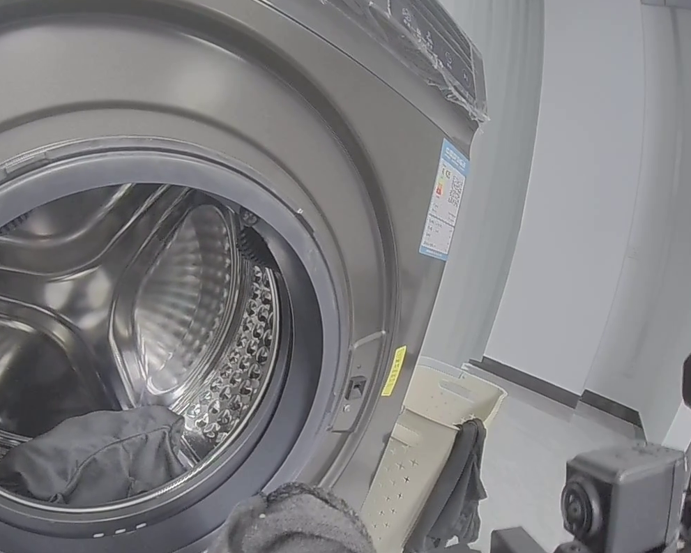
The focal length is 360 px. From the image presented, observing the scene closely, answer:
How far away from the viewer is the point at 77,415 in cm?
39.2

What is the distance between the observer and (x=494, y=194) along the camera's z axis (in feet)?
6.348

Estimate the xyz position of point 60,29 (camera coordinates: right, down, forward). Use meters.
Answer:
(-0.118, -0.115, 0.112)

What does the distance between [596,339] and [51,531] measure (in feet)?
8.680

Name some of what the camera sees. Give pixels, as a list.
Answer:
- cloth (293, 526)

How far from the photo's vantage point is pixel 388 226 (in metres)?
0.300

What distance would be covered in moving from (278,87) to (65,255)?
328 millimetres

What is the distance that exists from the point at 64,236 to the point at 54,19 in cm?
31.4

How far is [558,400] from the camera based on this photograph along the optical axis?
2.141 metres

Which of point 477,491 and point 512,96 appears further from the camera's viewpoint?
point 512,96

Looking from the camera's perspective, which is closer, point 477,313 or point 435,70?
point 435,70

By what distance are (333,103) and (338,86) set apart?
0.012m

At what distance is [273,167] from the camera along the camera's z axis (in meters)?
0.217

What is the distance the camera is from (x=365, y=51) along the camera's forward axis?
23.2 centimetres

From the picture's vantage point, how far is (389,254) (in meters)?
0.315

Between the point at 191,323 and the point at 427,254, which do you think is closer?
the point at 427,254

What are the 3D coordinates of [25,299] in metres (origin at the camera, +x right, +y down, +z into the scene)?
(-0.367, 0.020, 0.316)

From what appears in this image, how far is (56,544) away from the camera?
6.85 inches
